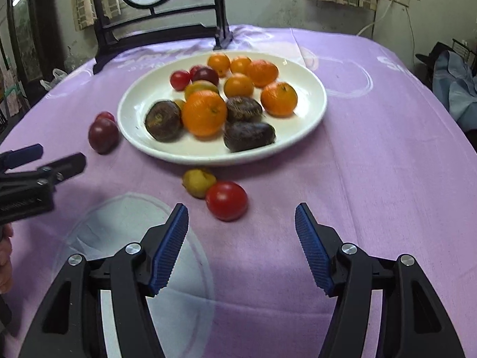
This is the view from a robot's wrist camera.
How wide is the red tomato at (226, 199) where the fingers would close on it?

About 3.1 cm.

what depth is the yellow fruit at (202, 85) at

About 23.2 cm.

What's the z-distance of the red tomato at (226, 199) from the camera?

About 14.8 cm.

